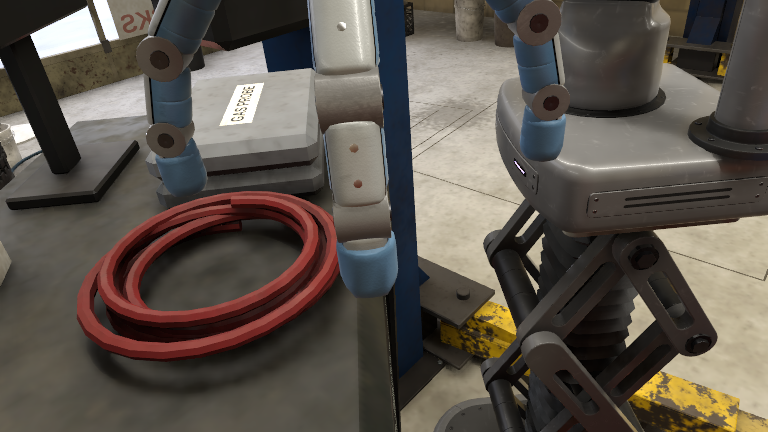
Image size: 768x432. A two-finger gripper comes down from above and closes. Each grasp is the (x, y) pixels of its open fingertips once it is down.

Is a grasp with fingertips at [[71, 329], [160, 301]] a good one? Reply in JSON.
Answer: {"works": true}

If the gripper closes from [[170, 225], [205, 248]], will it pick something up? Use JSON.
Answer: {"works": true}

